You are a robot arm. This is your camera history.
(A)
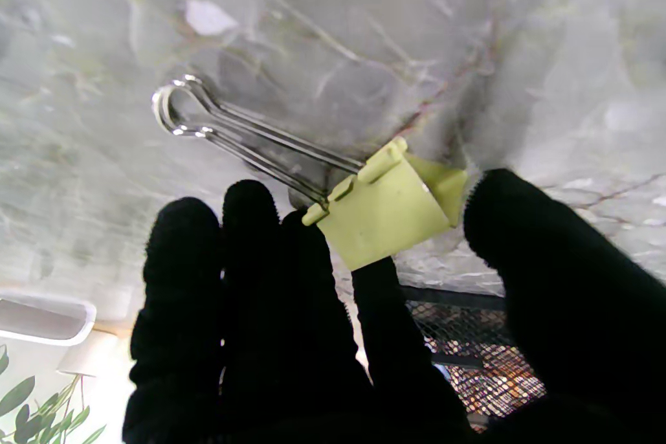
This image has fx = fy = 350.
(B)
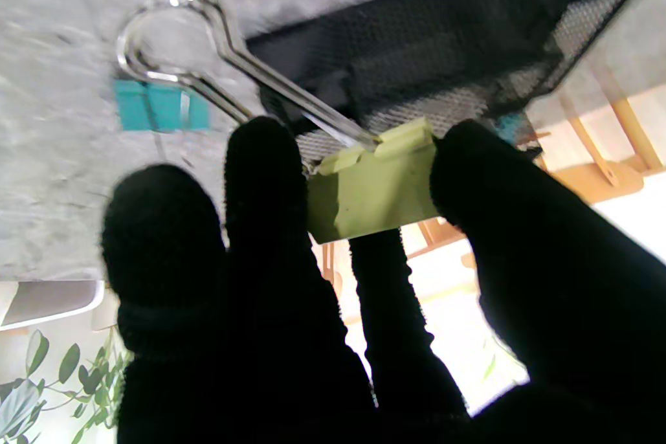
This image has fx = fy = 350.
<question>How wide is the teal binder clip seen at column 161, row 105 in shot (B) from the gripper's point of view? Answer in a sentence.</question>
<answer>Side to side, the width of the teal binder clip seen at column 161, row 105 in shot (B) is about 2.9 cm.</answer>
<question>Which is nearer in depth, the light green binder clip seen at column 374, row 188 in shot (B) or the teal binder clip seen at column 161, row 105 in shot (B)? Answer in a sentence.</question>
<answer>Comparing the light green binder clip seen at column 374, row 188 in shot (B) with the teal binder clip seen at column 161, row 105 in shot (B), the nearer to the camera is the light green binder clip.</answer>
